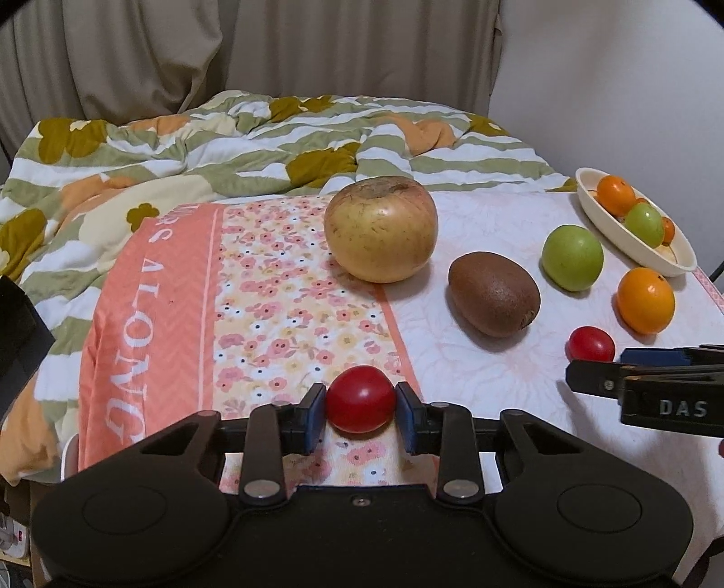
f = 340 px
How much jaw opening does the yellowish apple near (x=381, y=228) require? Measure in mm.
approx. 69 millimetres
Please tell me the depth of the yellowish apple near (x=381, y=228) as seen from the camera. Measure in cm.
approx. 18.4 centimetres
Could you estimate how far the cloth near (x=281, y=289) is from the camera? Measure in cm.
approx. 21.3 centimetres
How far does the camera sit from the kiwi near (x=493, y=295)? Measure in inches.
approx. 7.0 inches
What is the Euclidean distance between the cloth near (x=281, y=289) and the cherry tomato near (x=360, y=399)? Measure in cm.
approx. 10.4 centimetres
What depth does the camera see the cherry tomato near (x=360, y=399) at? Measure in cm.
approx. 14.0 centimetres
